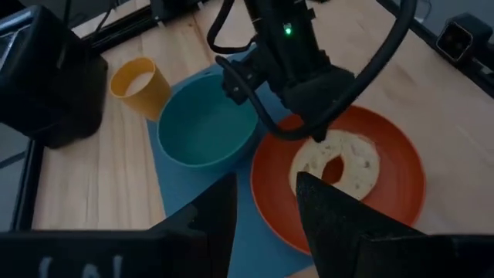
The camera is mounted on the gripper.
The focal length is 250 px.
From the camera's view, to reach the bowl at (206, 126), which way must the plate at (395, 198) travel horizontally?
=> Left
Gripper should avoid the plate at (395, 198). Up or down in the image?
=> Up
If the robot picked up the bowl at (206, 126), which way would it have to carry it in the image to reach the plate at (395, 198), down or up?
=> Down
